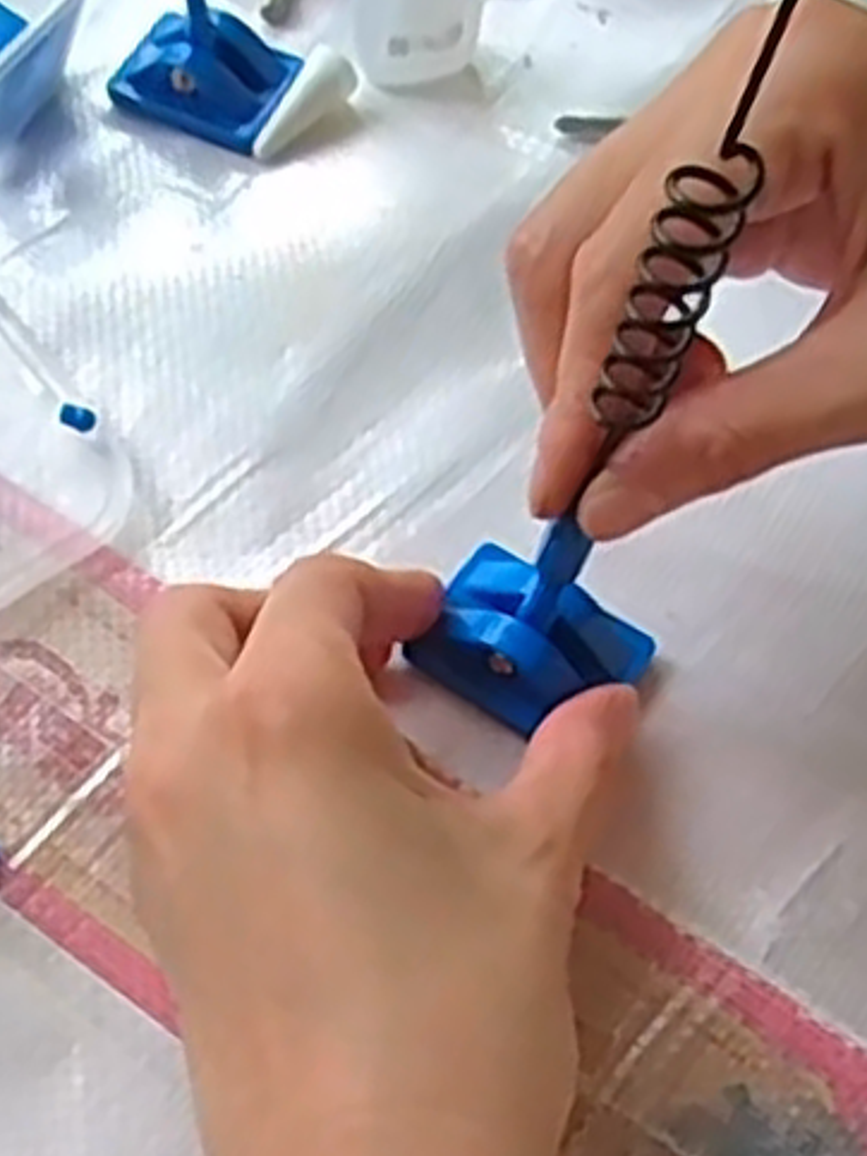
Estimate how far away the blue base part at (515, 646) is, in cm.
31.3
